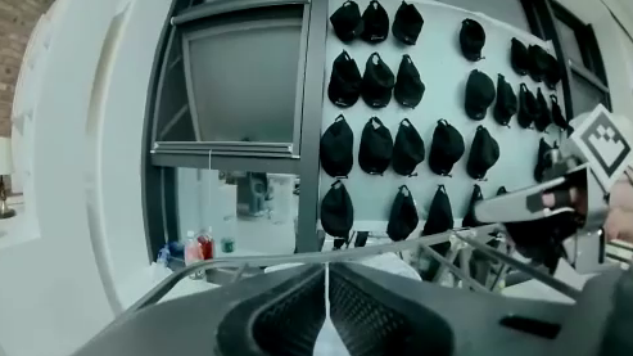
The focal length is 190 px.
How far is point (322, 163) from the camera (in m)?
0.85
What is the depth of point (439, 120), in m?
0.84
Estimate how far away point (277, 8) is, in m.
0.81
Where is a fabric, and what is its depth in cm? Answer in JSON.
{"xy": [337, 140], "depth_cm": 77.2}
